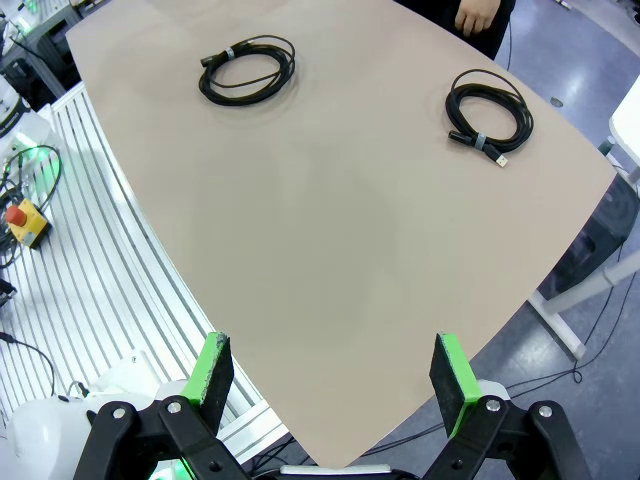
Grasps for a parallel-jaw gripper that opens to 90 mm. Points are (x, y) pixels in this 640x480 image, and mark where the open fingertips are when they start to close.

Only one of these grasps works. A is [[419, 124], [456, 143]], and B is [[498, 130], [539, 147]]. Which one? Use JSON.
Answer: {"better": "B", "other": "finger_hits_object"}

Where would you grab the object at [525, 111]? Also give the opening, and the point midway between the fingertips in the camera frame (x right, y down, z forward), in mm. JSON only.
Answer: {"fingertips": [[511, 122], [536, 134]], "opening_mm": 42, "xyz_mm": [302, -179, 461]}

